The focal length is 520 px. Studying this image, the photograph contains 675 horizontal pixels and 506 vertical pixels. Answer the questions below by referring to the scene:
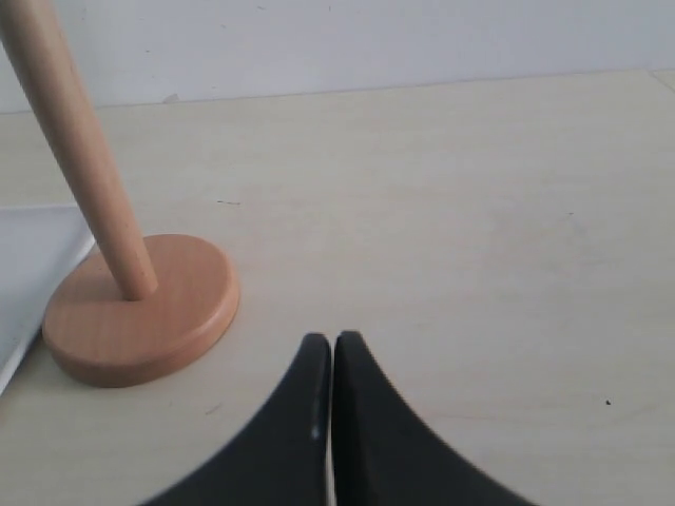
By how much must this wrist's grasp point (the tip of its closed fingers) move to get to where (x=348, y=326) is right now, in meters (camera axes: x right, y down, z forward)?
(0.009, 0.031, 0.222)

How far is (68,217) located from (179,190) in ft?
0.32

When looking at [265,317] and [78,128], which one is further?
[265,317]

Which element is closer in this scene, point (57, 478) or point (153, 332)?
point (57, 478)

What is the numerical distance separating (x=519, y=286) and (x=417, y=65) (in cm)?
36.3

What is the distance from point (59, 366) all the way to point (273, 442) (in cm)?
30.9

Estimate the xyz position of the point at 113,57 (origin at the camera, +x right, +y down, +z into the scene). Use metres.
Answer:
(-0.269, -0.211, 0.634)

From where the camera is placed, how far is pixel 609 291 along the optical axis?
0.35 m

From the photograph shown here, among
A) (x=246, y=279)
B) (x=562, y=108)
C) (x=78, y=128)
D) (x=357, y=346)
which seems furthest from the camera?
(x=562, y=108)

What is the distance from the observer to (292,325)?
347 millimetres

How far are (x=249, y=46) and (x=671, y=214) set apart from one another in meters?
0.47

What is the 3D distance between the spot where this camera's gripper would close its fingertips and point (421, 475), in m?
0.06

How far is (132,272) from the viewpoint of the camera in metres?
0.33

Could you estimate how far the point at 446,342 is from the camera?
0.33 meters

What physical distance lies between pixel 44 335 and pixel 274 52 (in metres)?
0.42

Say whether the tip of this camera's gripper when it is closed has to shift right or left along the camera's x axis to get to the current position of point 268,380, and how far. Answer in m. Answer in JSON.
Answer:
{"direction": "left", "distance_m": 0.040}

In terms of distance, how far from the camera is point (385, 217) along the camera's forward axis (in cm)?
43.4

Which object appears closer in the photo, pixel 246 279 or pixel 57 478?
pixel 57 478

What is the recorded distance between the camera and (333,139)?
553mm

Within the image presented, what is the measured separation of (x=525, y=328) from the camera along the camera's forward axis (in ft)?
1.08

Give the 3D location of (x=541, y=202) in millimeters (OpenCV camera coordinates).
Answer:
(170, -24, 433)

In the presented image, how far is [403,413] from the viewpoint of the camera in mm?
84

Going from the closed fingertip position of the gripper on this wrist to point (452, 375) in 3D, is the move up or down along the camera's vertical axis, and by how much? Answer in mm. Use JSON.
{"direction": "down", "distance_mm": 52}

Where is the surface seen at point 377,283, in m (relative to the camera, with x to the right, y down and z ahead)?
(0.029, 0.037, 0.372)

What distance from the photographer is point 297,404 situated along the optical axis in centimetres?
8.4

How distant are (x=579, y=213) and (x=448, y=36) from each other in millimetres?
294

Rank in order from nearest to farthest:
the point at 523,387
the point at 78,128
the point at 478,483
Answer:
the point at 478,483 < the point at 78,128 < the point at 523,387
